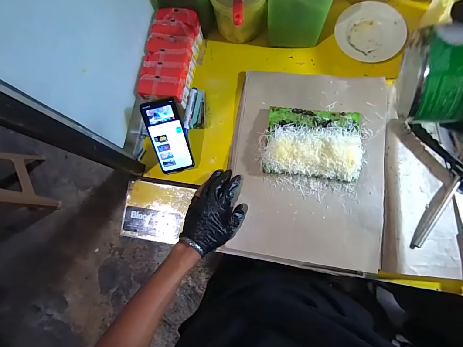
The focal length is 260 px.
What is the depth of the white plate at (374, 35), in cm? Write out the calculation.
Opposite edges: (333, 31), (407, 31)
Real size across the view ≈ 16.6 cm
Size in pixels = 407 − 333 = 74 px
Distance = focal length × real size ÷ size in pixels = 260 × 16.6 ÷ 74 = 58.3 cm
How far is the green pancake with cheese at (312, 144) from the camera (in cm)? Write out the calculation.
Opposite edges: (261, 150), (363, 150)
Real size across the view ≈ 20.5 cm
Size in pixels = 363 − 261 = 102 px
Distance = focal length × real size ÷ size in pixels = 260 × 20.5 ÷ 102 = 52.3 cm
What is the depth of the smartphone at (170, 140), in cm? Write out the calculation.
Opposite edges: (155, 100), (180, 171)
Real size across the view ≈ 15.4 cm
Size in pixels = √((180 − 155)² + (171 − 100)²) = 75 px
Distance = focal length × real size ÷ size in pixels = 260 × 15.4 ÷ 75 = 53.4 cm
